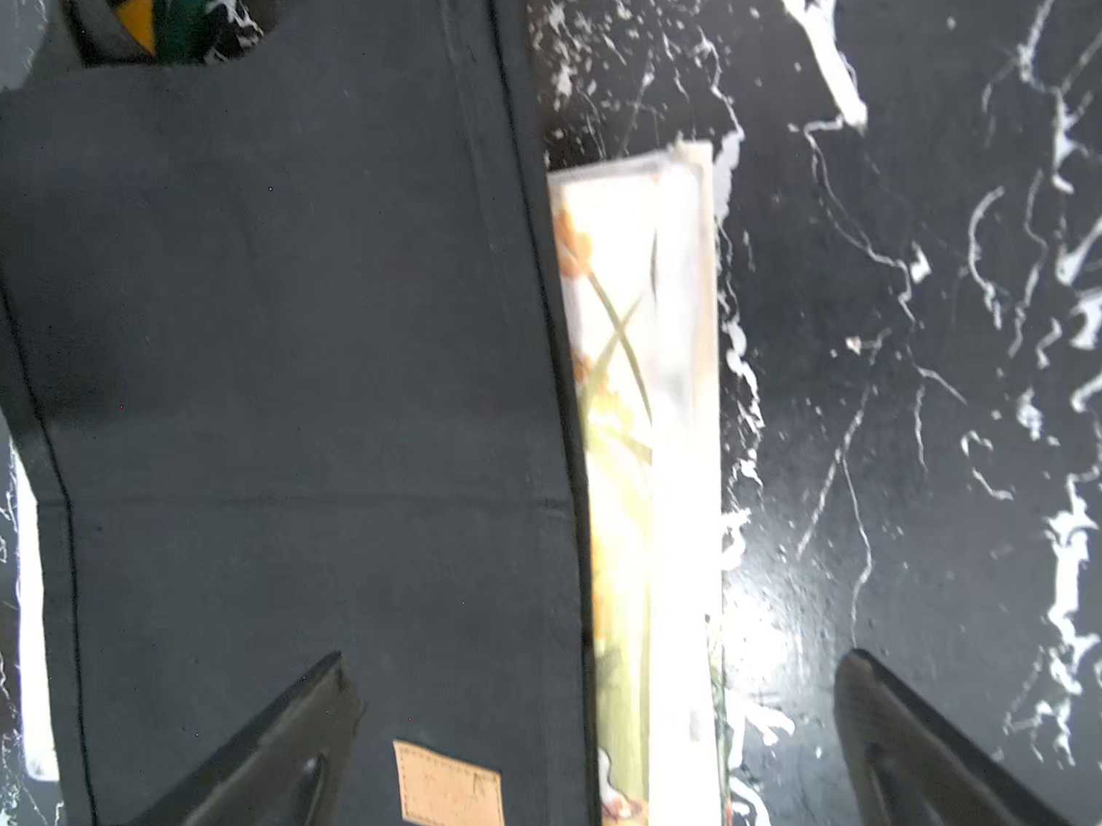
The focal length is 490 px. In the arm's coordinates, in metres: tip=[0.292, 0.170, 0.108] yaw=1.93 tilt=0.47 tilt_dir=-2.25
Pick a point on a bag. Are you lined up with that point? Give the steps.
Bag: pixel (261, 251)
Going straight down, the gripper lands at: (664, 523)
Offset right in the picture ≈ -0.147 m
Offset up in the picture ≈ 0.096 m
Picture right, in the arm's axes = (cos(yaw), sin(yaw)) = (cos(1.93), sin(1.93)) = (-0.352, 0.936)
Picture up, in the arm's axes = (-sin(yaw), cos(yaw)) = (-0.936, -0.352)
Move = offset right × picture right + offset up × picture up = -0.147 × (-0.352, 0.936) + 0.096 × (-0.936, -0.352) = (-0.038, -0.171) m
Goal = tip + move = (0.292, 0.170) + (-0.038, -0.171) = (0.254, -0.001) m
Distance to move = √((-0.038)² + (-0.171)²) = 0.175 m
Lined up (within 0.02 m)? 0.175 ≥ 0.02, so no
